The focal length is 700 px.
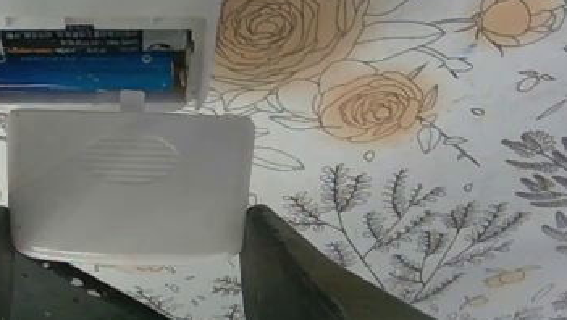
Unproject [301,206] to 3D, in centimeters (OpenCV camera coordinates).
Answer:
(0.4, 1.4, 22.1)

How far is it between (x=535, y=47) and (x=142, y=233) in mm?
103

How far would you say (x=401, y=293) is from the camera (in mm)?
280

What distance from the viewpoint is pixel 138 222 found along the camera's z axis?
13.8 cm

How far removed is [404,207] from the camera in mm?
229

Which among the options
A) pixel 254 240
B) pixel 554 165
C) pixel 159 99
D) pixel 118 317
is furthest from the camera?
pixel 118 317

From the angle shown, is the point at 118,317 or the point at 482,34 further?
the point at 118,317

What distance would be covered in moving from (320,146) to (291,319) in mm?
105

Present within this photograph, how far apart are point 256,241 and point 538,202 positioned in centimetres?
13.9

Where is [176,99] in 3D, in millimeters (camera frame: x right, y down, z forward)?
(-24, -13, 153)

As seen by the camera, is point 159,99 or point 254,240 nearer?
point 254,240

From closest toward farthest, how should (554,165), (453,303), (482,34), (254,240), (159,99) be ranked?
(254,240) → (159,99) → (482,34) → (554,165) → (453,303)

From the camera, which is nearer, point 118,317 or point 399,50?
point 399,50

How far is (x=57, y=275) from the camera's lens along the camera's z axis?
9.23 inches

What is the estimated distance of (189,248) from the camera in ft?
0.468

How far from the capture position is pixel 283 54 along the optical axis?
167 mm

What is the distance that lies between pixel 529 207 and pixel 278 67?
108mm

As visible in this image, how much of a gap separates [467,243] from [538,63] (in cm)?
8.7

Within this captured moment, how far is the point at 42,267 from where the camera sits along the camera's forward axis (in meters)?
0.229

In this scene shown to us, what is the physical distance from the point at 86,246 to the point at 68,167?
0.68 inches

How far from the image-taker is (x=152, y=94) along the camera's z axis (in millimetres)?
151

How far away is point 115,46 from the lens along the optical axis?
0.454 ft

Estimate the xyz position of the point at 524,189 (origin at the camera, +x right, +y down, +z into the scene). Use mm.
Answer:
(70, 9, 230)
